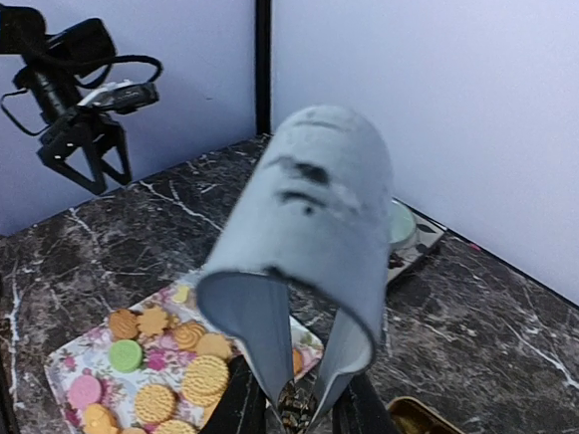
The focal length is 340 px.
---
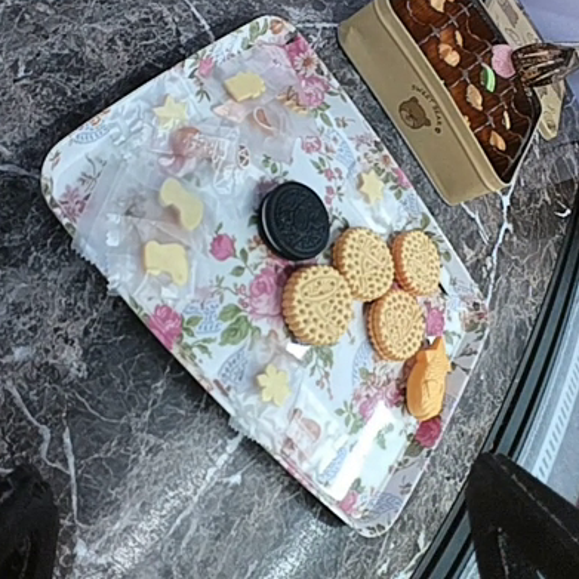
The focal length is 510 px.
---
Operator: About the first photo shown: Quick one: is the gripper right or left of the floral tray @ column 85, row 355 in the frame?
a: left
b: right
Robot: b
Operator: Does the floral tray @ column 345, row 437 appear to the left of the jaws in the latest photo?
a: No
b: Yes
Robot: a
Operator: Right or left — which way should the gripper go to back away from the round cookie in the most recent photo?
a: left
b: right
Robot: a
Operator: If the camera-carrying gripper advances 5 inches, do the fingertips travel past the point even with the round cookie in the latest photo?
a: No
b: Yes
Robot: a
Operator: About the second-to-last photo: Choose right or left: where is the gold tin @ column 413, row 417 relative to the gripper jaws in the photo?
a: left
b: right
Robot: b
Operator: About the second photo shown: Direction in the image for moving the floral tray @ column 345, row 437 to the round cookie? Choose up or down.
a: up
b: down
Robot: a
